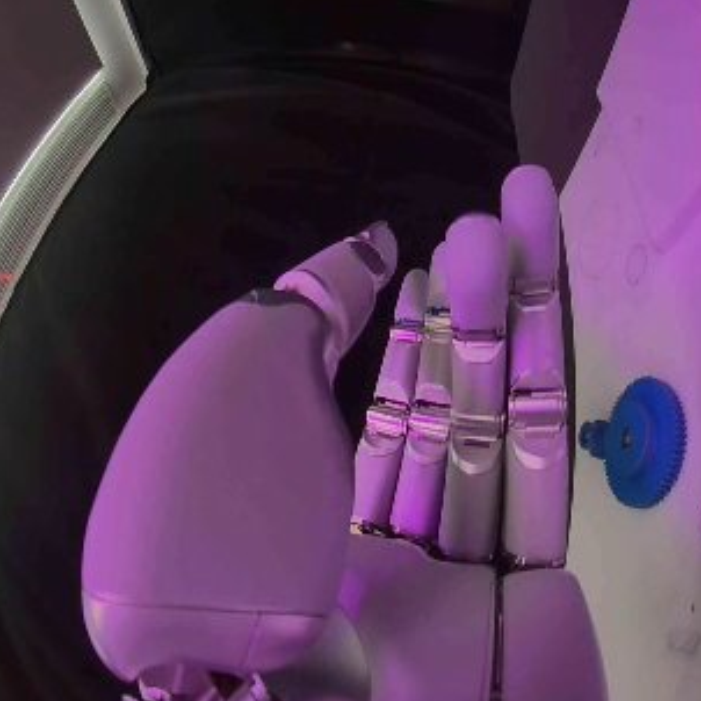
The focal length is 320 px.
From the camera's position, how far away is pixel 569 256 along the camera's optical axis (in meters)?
0.281

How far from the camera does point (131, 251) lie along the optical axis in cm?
75.2

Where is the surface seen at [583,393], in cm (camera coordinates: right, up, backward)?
(19.7, -2.9, -22.6)

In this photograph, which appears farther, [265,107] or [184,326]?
[265,107]

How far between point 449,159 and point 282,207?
459mm

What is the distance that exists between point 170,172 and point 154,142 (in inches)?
8.21

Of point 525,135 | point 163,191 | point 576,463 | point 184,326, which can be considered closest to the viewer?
point 576,463

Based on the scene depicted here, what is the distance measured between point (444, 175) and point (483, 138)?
0.202 m

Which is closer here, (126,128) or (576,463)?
(576,463)

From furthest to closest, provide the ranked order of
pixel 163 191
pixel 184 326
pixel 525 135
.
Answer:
pixel 163 191 → pixel 184 326 → pixel 525 135

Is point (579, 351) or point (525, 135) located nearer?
point (579, 351)

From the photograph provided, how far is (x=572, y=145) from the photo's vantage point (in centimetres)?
28.1

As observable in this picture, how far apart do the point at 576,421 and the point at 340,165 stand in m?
0.740

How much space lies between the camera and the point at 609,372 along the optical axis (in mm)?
192

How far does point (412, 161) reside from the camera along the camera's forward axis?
2.553ft

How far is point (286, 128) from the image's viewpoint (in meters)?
0.848

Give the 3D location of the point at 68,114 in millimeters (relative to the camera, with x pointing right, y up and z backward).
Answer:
(-1112, 766, -808)

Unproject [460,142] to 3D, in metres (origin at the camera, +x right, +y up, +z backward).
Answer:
(0.318, 0.469, -0.797)

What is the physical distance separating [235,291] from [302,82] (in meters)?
0.678

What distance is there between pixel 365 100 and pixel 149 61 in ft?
3.469

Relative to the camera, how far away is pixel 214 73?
3.310ft

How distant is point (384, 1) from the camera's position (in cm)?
77.9

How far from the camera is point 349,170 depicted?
77.7cm
